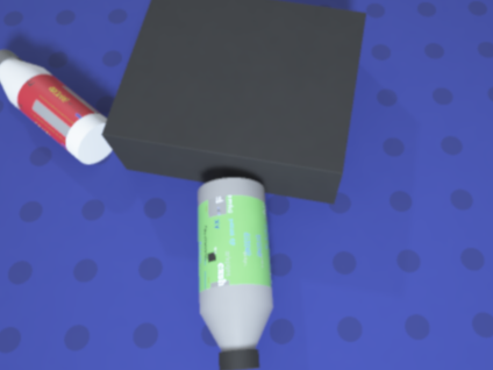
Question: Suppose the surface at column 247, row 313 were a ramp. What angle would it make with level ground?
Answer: 36°

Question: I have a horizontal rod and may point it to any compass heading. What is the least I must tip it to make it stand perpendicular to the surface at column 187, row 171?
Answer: 0°

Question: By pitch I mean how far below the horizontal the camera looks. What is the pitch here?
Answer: 66°

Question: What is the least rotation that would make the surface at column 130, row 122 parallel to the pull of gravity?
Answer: 90°

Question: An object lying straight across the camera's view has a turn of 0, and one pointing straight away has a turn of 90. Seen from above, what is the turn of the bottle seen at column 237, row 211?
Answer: 87°

